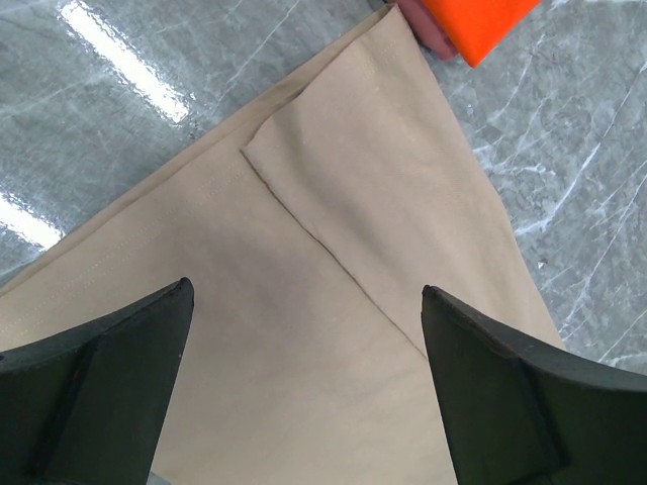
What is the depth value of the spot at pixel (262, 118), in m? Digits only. 0.232
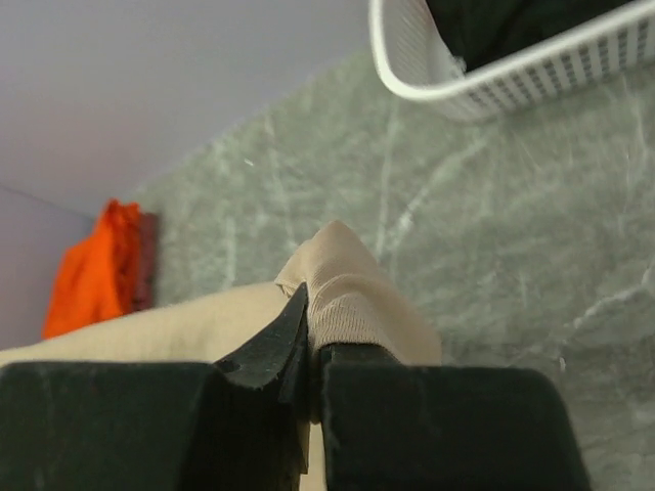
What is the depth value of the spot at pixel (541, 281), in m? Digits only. 0.314
